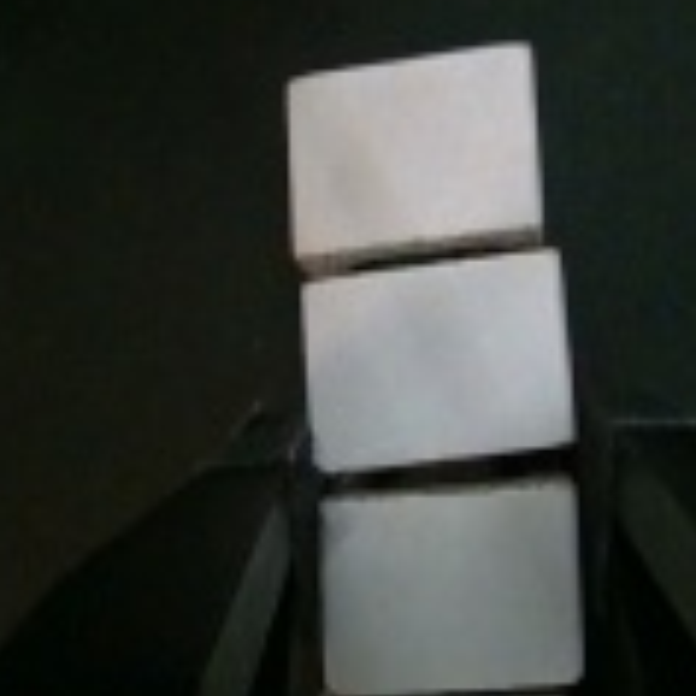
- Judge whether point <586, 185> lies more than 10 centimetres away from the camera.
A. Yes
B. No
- A
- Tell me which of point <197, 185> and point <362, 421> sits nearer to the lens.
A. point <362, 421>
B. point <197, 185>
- A
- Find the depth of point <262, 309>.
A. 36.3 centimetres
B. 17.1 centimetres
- B
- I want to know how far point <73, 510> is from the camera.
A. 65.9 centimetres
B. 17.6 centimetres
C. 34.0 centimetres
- B
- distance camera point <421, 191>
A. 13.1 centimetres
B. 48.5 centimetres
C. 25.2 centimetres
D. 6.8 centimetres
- A
